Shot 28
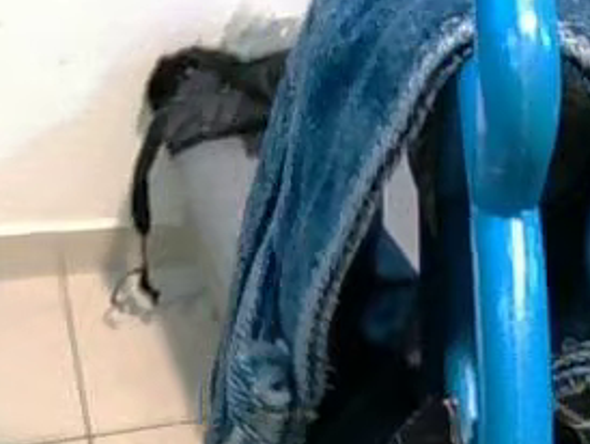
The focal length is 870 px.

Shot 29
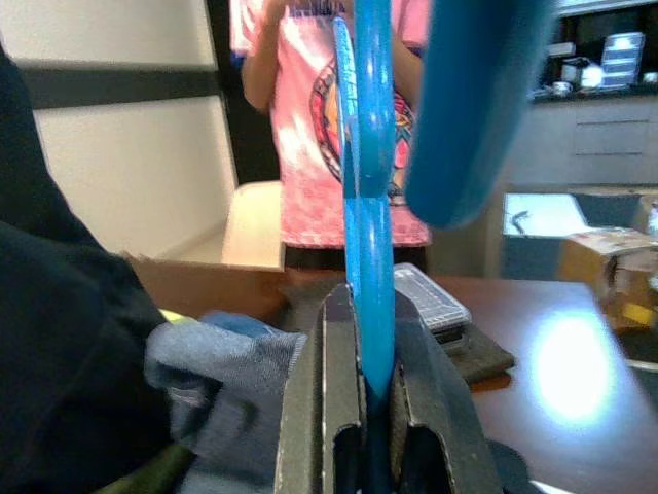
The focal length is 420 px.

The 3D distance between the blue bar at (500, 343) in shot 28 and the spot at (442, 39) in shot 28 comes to 3.7 cm.
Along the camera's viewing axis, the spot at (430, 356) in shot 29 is 7.8 cm out.
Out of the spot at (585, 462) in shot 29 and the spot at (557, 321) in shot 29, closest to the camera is the spot at (585, 462) in shot 29.
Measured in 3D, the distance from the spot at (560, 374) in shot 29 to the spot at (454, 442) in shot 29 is 45.9 cm.
